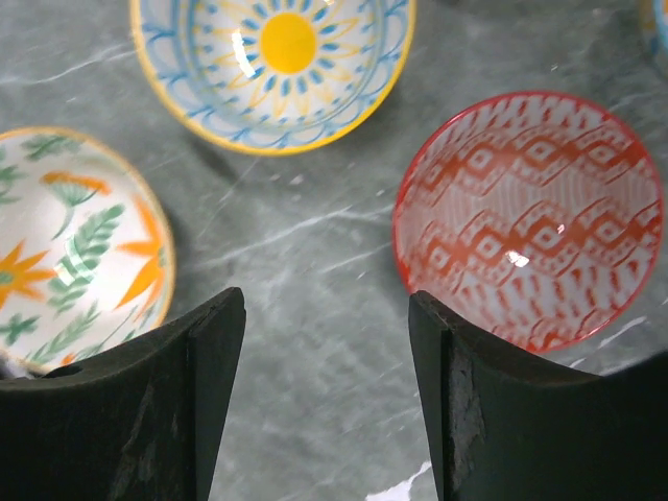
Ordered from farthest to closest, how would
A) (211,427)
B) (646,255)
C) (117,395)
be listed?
(646,255)
(211,427)
(117,395)

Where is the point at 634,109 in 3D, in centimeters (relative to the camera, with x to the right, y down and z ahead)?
(16.1, -7.6, 22.4)

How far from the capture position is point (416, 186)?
197 mm

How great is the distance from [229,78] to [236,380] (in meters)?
0.181

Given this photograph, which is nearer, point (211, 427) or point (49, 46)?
point (211, 427)

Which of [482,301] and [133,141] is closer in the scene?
[482,301]

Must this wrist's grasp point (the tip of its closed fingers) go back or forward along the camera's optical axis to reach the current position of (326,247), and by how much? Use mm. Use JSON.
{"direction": "forward", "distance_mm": 96}

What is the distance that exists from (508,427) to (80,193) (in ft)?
0.833

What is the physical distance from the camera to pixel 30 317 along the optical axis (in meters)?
0.223

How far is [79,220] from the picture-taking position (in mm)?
242

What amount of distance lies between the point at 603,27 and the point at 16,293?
0.352 metres

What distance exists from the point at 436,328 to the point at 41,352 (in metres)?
0.214

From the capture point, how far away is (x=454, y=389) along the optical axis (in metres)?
0.094

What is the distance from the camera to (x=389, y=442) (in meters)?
0.262

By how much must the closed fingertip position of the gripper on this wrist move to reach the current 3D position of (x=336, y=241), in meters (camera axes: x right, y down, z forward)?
(0.000, -0.020, 0.095)

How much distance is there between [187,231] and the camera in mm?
249

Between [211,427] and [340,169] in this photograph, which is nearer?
[211,427]

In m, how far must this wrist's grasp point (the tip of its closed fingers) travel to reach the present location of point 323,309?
0.105

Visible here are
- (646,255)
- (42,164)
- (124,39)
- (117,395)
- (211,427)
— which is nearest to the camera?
(117,395)

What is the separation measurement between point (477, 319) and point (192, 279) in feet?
0.553

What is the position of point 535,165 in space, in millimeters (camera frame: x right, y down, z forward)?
(101, -43, 213)

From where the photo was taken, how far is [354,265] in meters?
0.246

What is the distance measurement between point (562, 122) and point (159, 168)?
0.218 m

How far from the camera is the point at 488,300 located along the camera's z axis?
220 mm

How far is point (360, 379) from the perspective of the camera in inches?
10.12

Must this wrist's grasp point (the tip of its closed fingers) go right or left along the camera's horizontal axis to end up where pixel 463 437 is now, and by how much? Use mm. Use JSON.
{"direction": "right", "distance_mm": 29}

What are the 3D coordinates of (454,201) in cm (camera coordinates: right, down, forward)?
(6.2, -2.5, 22.5)
